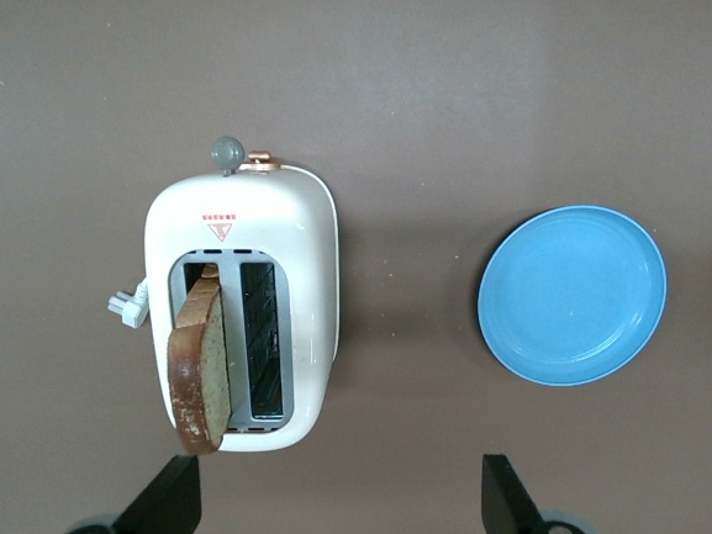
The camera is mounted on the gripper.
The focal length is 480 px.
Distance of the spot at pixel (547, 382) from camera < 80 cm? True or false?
True.

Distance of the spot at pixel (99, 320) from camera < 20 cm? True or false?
False.

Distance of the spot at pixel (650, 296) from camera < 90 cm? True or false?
True.

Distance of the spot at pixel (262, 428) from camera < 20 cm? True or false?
False.

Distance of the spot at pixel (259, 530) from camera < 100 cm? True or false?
True.

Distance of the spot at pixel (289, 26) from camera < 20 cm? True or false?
False.

